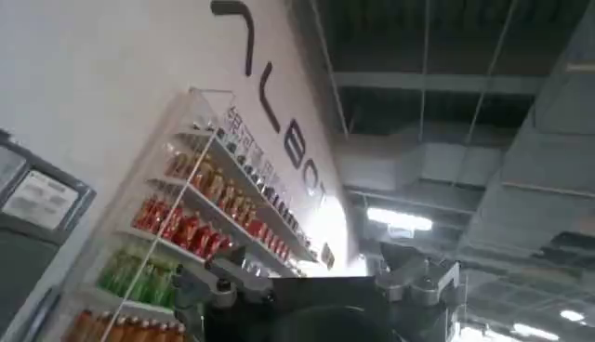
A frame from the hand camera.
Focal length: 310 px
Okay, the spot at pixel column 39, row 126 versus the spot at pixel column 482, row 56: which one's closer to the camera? spot at pixel column 39, row 126
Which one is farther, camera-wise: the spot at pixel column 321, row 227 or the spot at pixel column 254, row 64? spot at pixel column 321, row 227
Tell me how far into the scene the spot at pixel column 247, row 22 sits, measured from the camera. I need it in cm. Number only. 244
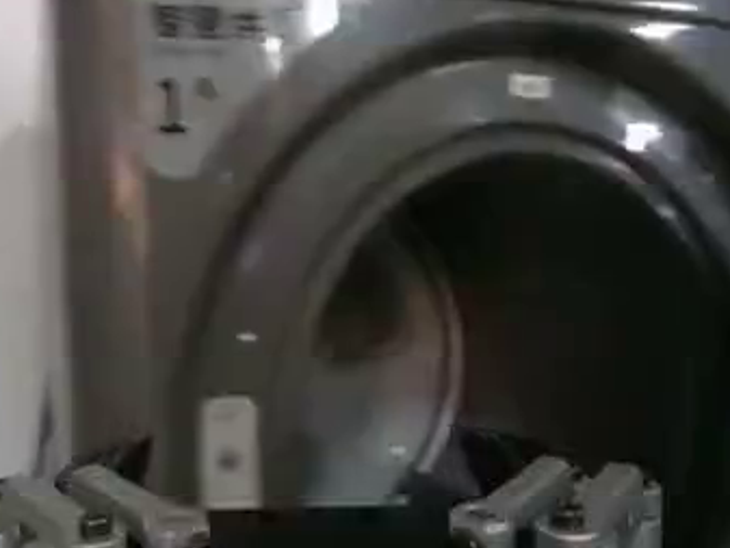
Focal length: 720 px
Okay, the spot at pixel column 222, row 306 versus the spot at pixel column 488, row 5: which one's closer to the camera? spot at pixel column 222, row 306
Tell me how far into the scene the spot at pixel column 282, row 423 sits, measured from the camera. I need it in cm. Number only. 47
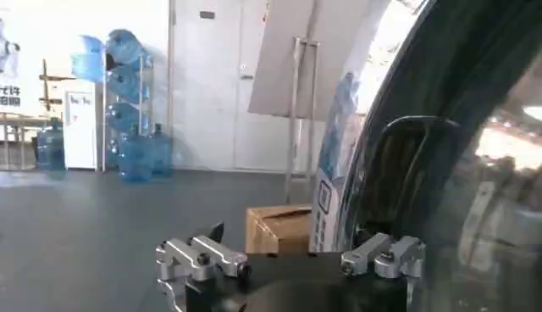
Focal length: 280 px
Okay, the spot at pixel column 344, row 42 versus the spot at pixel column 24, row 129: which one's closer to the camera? spot at pixel column 344, row 42
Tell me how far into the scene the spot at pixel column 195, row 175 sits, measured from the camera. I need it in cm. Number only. 287
